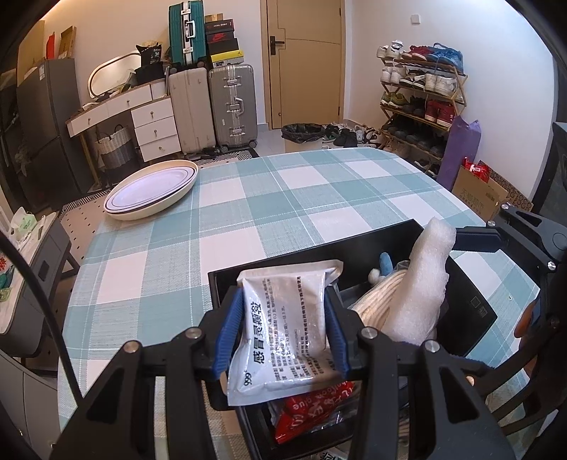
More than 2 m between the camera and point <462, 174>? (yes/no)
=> No.
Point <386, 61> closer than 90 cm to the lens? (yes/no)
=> No.
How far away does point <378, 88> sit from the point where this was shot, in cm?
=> Looks like 161.2 cm.
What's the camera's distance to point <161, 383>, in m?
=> It's roughly 0.132 m from the lens.
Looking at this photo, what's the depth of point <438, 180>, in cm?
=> The camera is 110.2 cm from point <438, 180>.
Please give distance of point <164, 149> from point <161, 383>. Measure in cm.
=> Roughly 181.3 cm.
